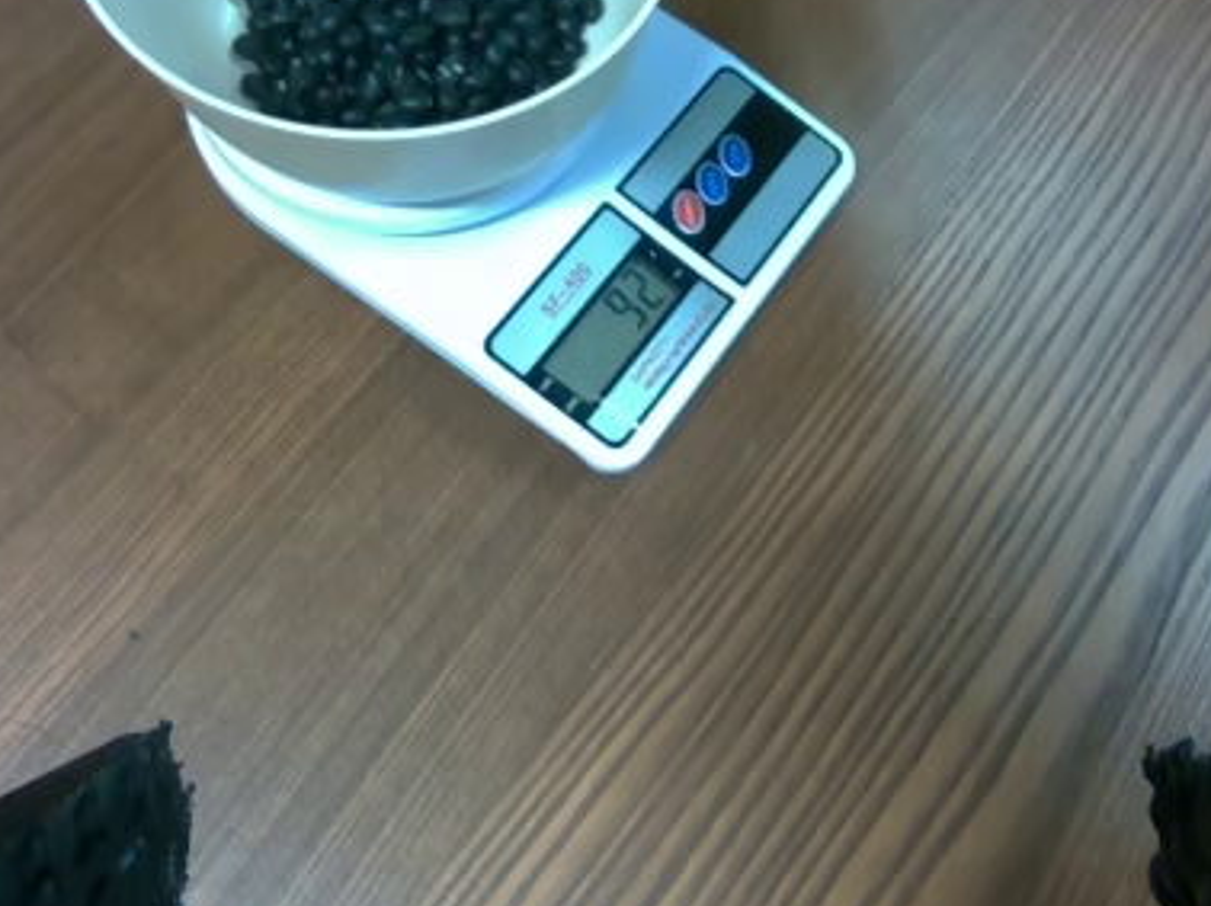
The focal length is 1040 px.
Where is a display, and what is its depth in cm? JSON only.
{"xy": [629, 312], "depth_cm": 34.1}
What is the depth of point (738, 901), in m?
0.31
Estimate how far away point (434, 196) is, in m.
0.30
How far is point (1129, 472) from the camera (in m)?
0.36
